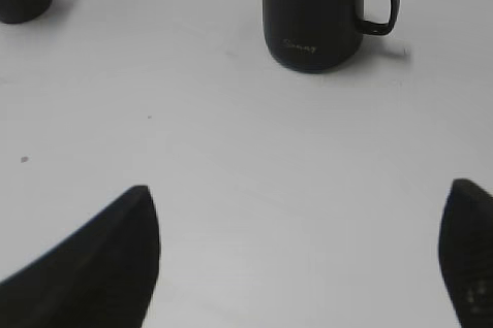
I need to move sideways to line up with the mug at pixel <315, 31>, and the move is 0.6 inches to the right.
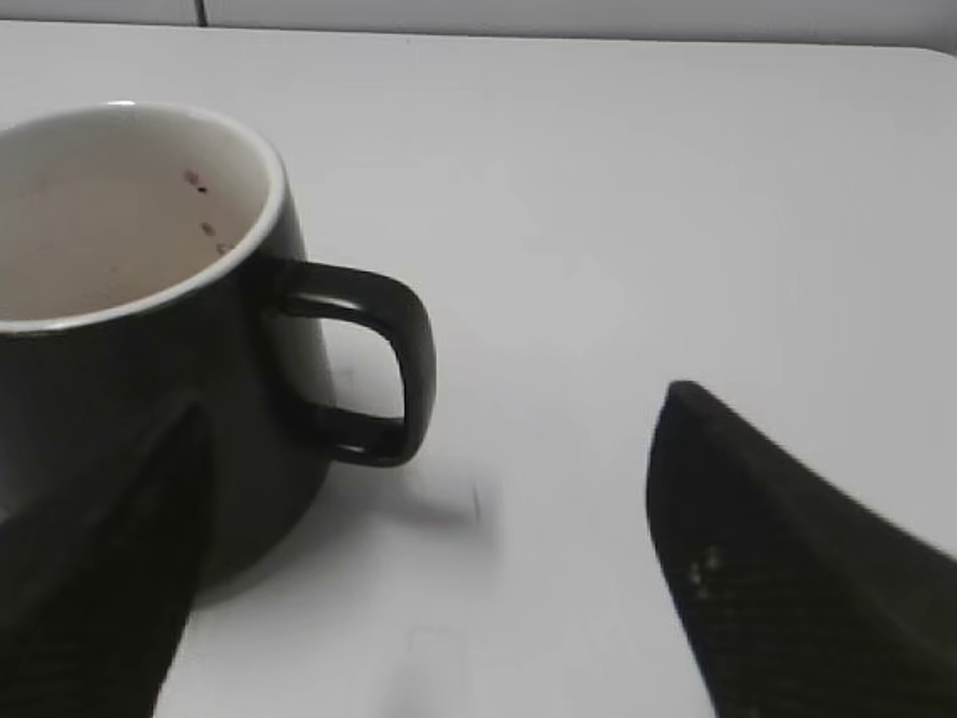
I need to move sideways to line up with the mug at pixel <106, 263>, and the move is 3.4 inches to the left.
